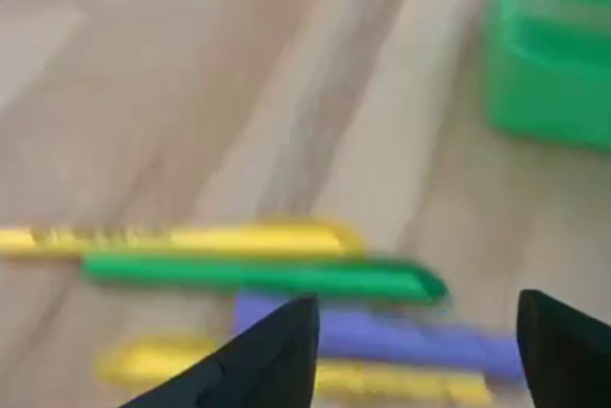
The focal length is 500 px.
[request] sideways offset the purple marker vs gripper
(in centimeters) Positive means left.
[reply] 1.2
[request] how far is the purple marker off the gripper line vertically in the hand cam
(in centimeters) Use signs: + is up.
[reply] -4.4
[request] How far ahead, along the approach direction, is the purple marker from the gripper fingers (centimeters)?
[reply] 5.7
